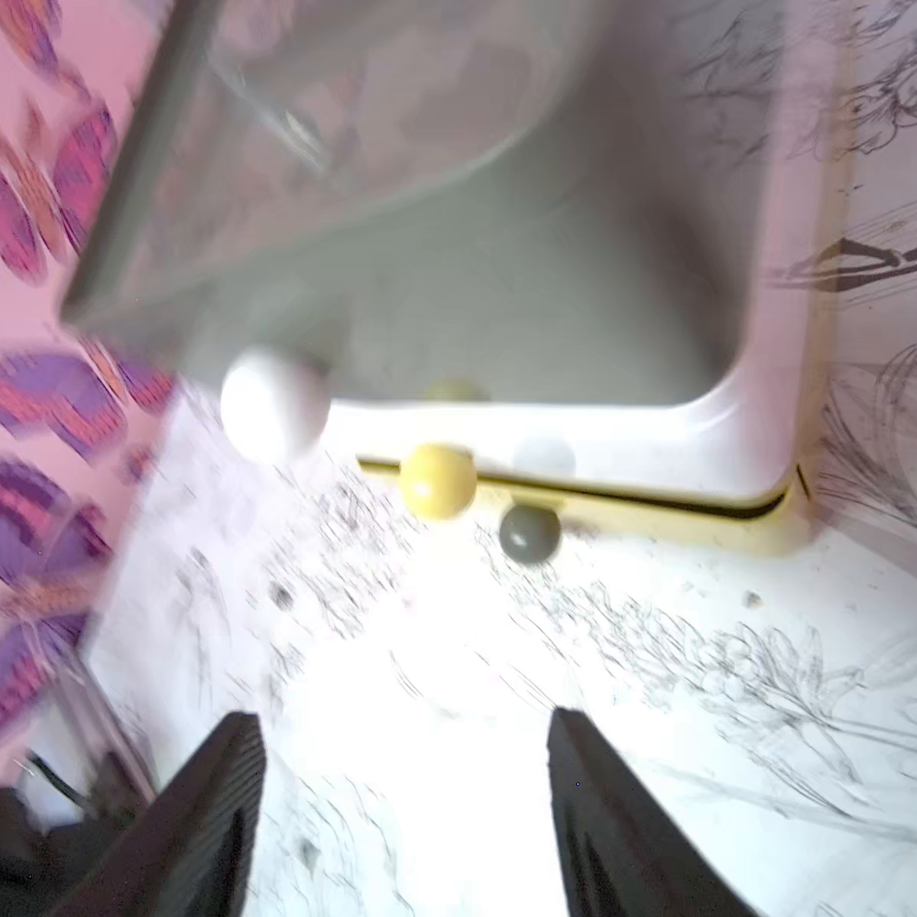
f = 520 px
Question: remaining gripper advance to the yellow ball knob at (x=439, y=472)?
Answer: 0.097 m

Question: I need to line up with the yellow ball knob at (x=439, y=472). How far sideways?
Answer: right: 0.011 m

